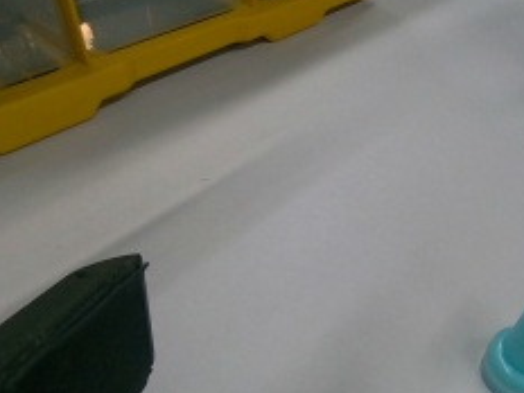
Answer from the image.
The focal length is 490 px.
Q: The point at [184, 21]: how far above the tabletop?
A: Its height is 2.7 centimeters.
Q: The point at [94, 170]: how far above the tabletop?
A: Its height is 0.0 centimeters.
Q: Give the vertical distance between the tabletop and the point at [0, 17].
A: Its height is 5.6 centimeters.
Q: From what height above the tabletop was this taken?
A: The camera is at 16.3 centimeters.
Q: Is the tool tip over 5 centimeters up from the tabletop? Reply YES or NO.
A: YES
